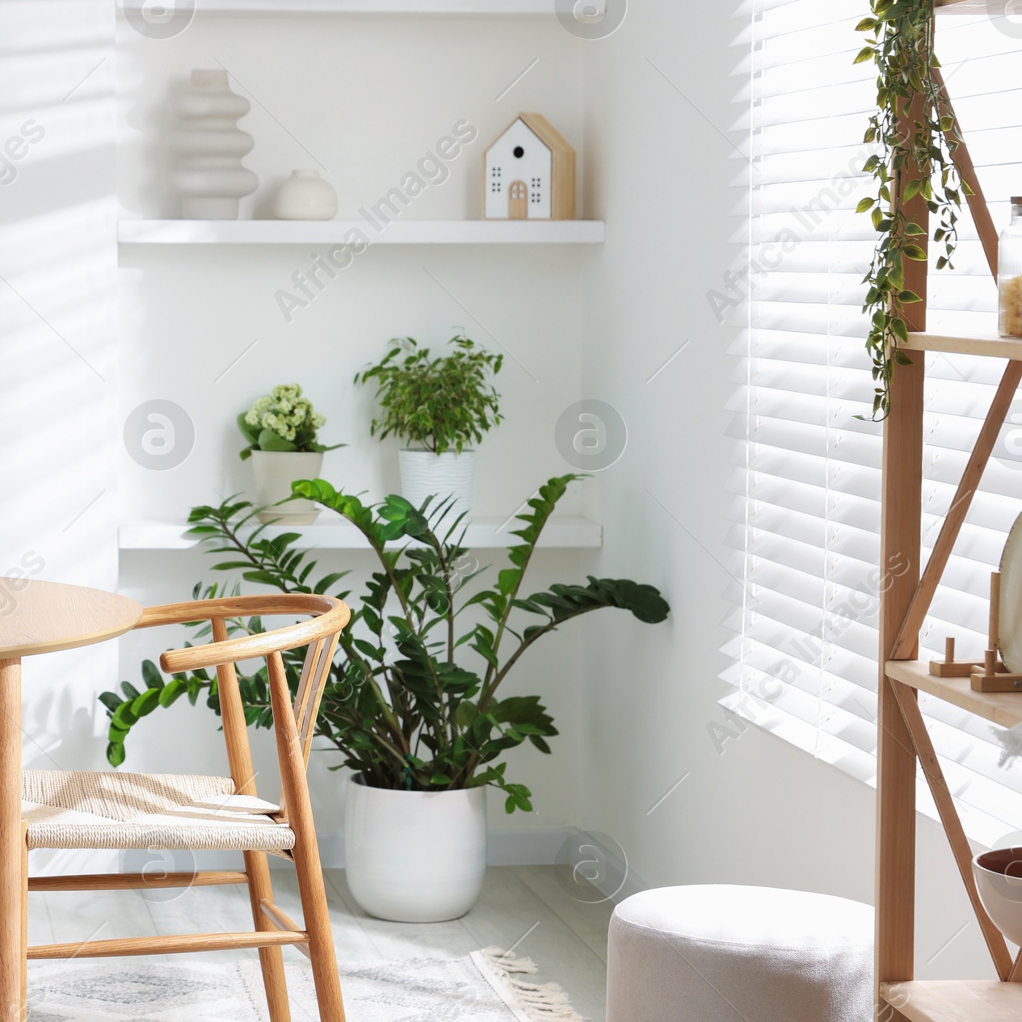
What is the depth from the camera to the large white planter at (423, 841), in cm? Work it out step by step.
Opposite edges: (415, 791), (415, 922)
True size parallel to the image plane ≈ 27.4 cm
Apparent size = 922 − 791 = 131 px
Focal length ≈ 1890 px
Depth = focal length × true size ÷ apparent size = 1890 × 27.4 ÷ 131 = 395.3 cm
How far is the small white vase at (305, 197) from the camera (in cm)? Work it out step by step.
Opposite edges: (272, 200), (337, 199)
True size parallel to the image plane ≈ 14.3 cm
Apparent size = √((337 − 272)² + (200 − 199)²) = 65 px
Depth = focal length × true size ÷ apparent size = 1890 × 14.3 ÷ 65 = 415.8 cm
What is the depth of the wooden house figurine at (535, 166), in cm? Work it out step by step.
Opposite edges: (529, 112), (529, 219)
True size parallel to the image plane ≈ 24.1 cm
Apparent size = 219 − 112 = 107 px
Depth = focal length × true size ÷ apparent size = 1890 × 24.1 ÷ 107 = 425.7 cm
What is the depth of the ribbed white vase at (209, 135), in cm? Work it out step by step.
Opposite edges: (212, 69), (216, 219)
True size parallel to the image plane ≈ 32.5 cm
Apparent size = √((216 − 212)² + (219 − 69)²) = 150 px
Depth = focal length × true size ÷ apparent size = 1890 × 32.5 ÷ 150 = 409.5 cm
